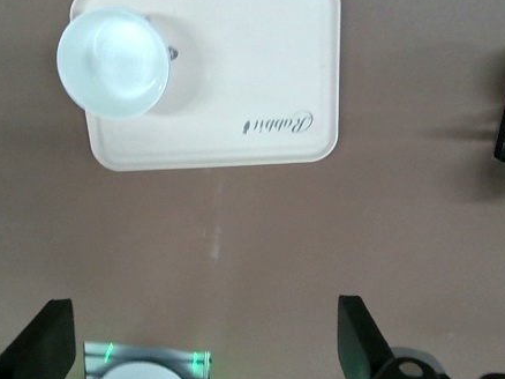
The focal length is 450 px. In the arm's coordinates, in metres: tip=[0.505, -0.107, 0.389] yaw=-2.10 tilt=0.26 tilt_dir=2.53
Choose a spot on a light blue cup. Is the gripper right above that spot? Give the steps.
Light blue cup: pixel (111, 53)
Going straight down, the gripper lands at: (234, 74)
Offset right in the image ≈ -0.141 m
Offset up in the image ≈ 0.030 m
Image right, in the arm's axes = (cos(yaw), sin(yaw)) = (cos(-2.10), sin(-2.10)) = (-0.505, -0.863)
Image up, in the arm's axes = (-sin(yaw), cos(yaw)) = (0.863, -0.505)
Move = offset right × image right + offset up × image up = -0.141 × (-0.505, -0.863) + 0.030 × (0.863, -0.505) = (0.097, 0.107) m
New position = tip + move = (0.505, -0.107) + (0.097, 0.107) = (0.602, 0.000) m
Length of the move = √(0.097² + 0.107²) = 0.144 m
Lined up (within 0.02 m)? 0.144 ≥ 0.02, so no
